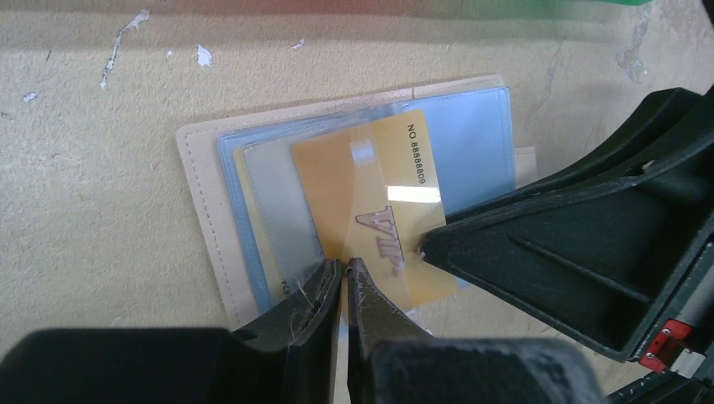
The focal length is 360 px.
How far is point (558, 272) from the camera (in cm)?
13.8
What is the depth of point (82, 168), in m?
0.12
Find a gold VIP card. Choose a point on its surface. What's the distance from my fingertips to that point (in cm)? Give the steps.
Where the fingertips would meet: at (343, 266), depth ≈ 14.8 cm
Gold VIP card: at (365, 164), depth ≈ 14.5 cm
Ahead = object depth - fingertip depth = 14.5 - 14.8 = -0.3 cm
Right of the fingertips ≈ 0.9 cm
Down from the fingertips ≈ -4.1 cm
Distance = √(ahead² + right² + down²) = √((-0.3)² + 0.9² + (-4.1)²) = 4.2 cm
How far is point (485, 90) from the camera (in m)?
0.18
